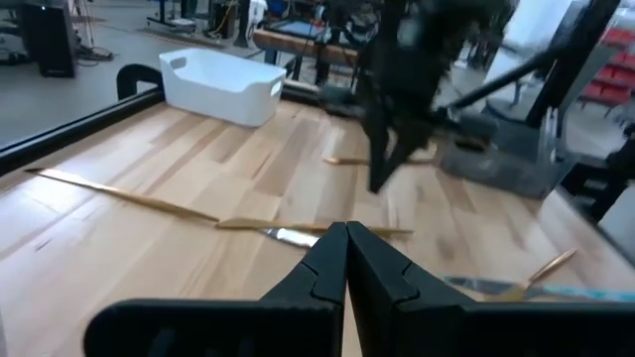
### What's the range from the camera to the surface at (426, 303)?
2.2 inches

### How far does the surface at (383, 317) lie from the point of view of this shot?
2.6 inches

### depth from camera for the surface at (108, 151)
15.8 inches

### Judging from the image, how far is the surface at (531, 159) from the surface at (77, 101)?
122.2 inches

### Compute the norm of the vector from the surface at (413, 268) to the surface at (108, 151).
17.4 inches

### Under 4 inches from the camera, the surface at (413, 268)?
yes

